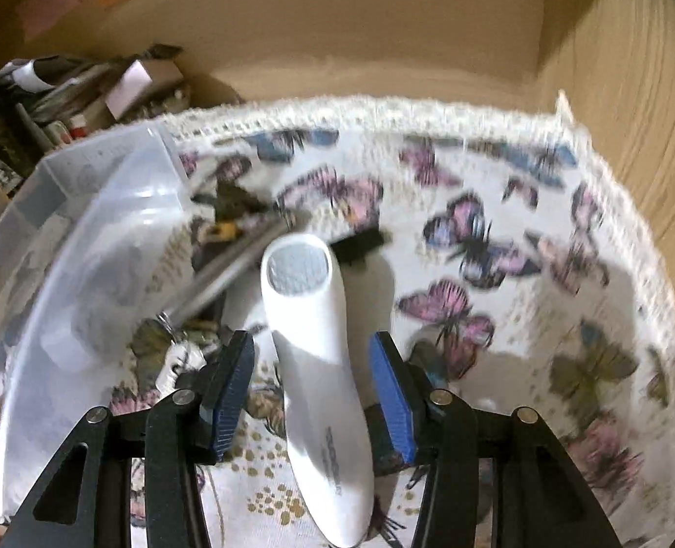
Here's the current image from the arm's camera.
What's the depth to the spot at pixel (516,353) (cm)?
~13.8 centimeters
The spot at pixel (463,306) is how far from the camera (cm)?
~15.7 centimeters
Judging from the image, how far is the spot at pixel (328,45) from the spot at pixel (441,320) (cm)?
~30.1 centimeters
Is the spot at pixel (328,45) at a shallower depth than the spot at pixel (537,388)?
no
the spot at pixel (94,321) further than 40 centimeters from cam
no
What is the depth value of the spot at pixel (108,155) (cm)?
~17.4 centimeters
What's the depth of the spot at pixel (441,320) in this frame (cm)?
~15.4 centimeters
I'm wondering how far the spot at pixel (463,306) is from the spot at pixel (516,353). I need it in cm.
~4.1 centimeters
